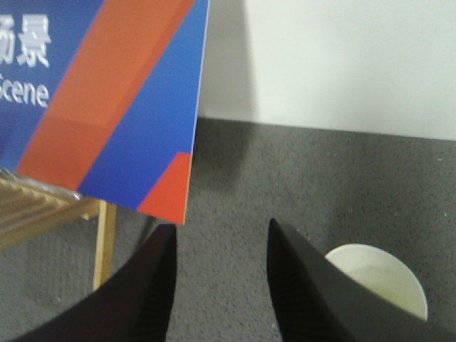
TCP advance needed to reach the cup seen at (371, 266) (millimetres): 149
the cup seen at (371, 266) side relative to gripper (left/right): right
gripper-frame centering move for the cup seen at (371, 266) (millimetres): right: 133 / down: 134
